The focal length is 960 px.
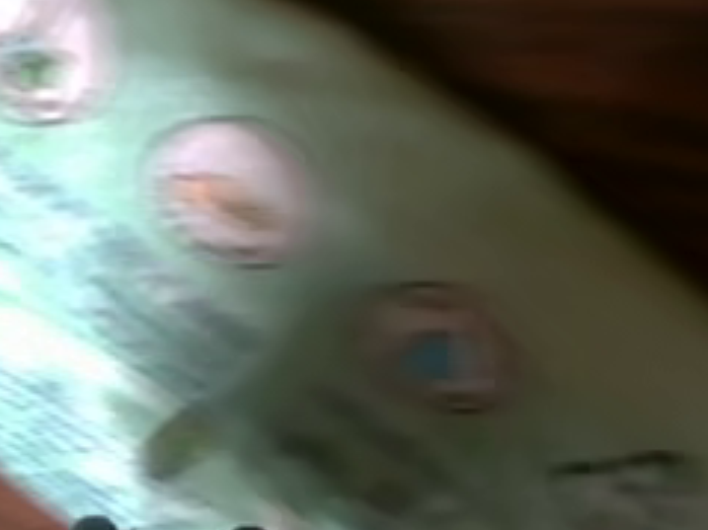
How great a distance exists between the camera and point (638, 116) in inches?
3.21

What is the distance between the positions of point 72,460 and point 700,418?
62 mm

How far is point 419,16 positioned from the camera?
8.4 cm

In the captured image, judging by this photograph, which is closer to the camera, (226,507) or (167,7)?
(167,7)

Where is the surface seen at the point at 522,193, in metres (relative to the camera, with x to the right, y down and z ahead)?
(0.012, -0.005, 0.075)

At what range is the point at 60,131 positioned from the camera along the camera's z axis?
7.9 centimetres

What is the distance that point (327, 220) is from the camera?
0.076m

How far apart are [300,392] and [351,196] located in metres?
0.019

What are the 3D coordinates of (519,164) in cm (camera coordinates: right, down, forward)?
(1.2, -0.8, 7.6)

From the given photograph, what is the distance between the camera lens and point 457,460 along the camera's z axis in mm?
83

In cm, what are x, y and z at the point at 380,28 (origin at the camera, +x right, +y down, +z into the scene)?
(0.2, -2.1, 8.6)

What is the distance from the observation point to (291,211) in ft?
0.250

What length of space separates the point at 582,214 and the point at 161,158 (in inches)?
1.31

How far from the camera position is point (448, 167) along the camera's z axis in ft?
0.244

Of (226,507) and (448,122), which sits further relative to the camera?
(226,507)

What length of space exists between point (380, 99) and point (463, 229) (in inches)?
0.46

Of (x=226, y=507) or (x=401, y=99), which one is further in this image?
(x=226, y=507)

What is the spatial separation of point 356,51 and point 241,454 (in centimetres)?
3.9

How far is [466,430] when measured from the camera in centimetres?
8.1

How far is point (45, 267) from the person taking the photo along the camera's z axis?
8.8cm
